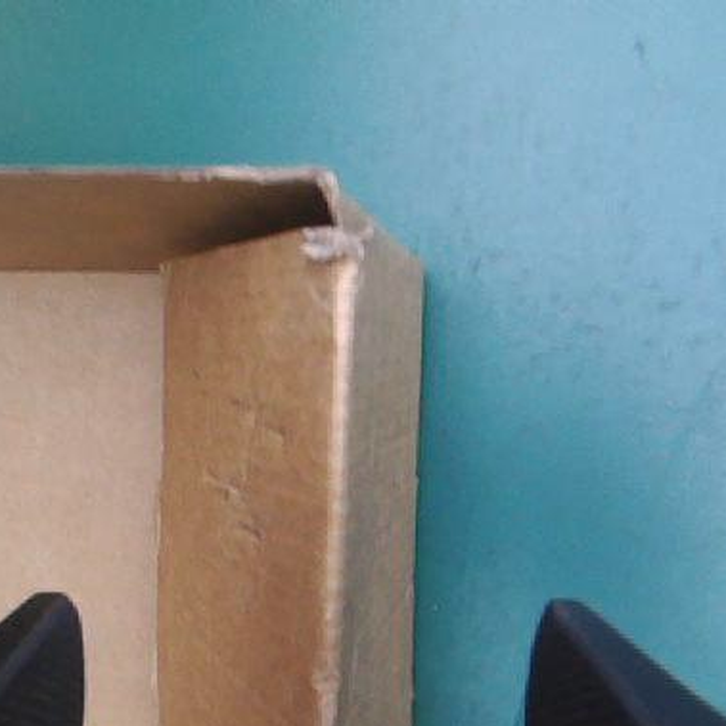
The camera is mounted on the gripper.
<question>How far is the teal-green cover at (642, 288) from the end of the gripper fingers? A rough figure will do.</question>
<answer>0.17 m.</answer>
